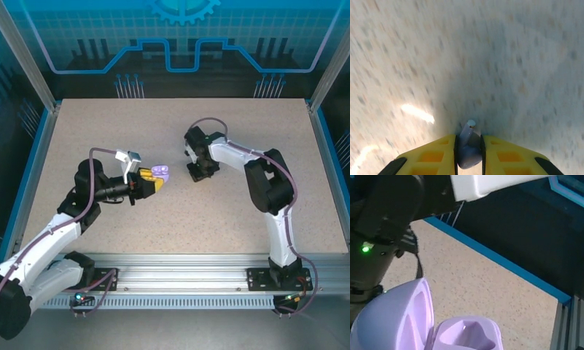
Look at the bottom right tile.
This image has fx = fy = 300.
[request] For this image, determine the depth of the lid at pixel (390, 336). Answer in a sentence.
[reply] I'd estimate 62 millimeters.
[request] What's the depth of pixel (422, 244) in this frame? Answer in a sentence.
[reply] Pixel (422, 244) sits about 670 millimeters away.
[request] how far apart the lid at pixel (390, 336) and pixel (417, 285)
Answer in a sentence.
[reply] My estimate is 26 millimeters.
[request] Could you estimate how far pixel (526, 249) is from the camera? Tell me briefly.
[reply] 780 millimeters, roughly.
[request] I want to know how far pixel (554, 296) is from the camera. Answer in a sentence.
[reply] Pixel (554, 296) sits about 753 millimeters away.
